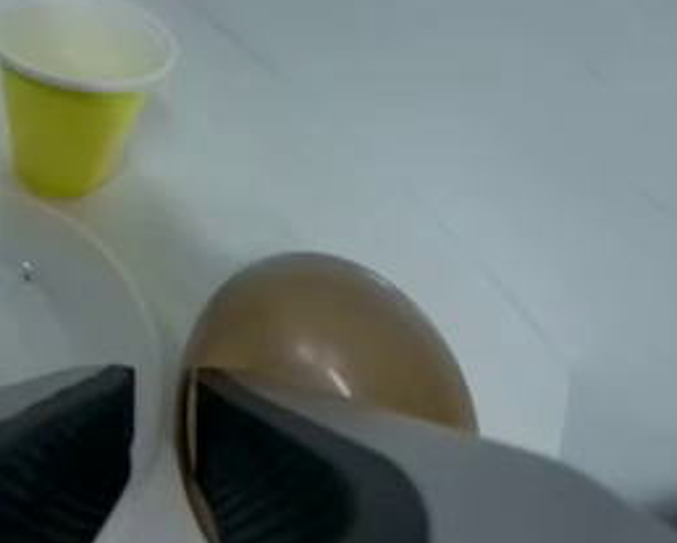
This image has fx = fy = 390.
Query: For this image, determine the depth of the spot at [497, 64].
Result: about 260 millimetres
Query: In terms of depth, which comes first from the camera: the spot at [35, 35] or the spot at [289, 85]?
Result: the spot at [35, 35]
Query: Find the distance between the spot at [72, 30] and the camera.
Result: about 118 millimetres
